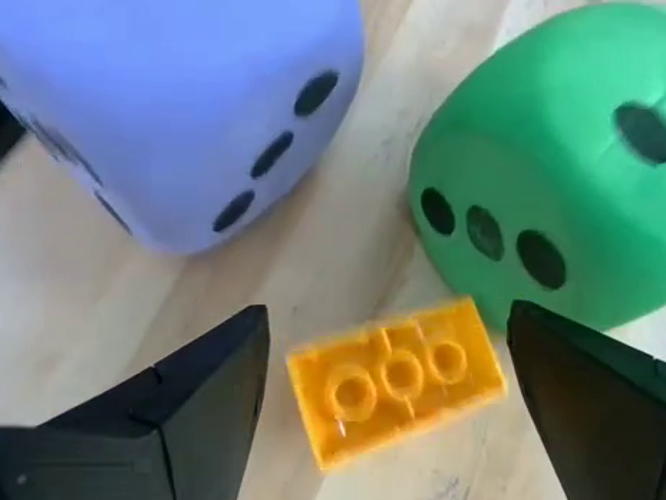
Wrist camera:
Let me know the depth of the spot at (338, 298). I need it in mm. The camera is separated from the spot at (338, 298) by 163mm.
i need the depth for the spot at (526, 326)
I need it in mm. The spot at (526, 326) has a depth from the camera of 97mm.
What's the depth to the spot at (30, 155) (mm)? The distance from the camera to the spot at (30, 155) is 160mm.
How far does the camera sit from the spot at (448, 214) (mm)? From the look of it, the spot at (448, 214) is 145mm from the camera.
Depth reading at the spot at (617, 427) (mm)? From where the picture was taken, the spot at (617, 427) is about 68mm away.
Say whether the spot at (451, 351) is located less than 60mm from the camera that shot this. No
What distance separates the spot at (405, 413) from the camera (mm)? Along the camera's viewing axis, the spot at (405, 413) is 120mm out.
